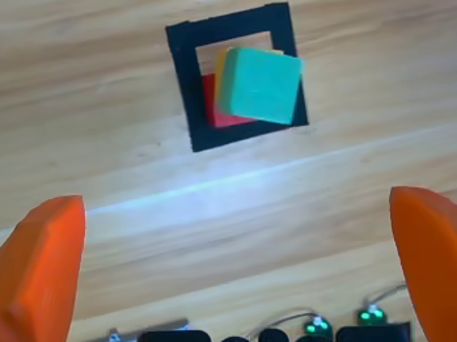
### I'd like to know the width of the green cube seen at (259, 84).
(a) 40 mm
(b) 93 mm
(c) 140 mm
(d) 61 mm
(d) 61 mm

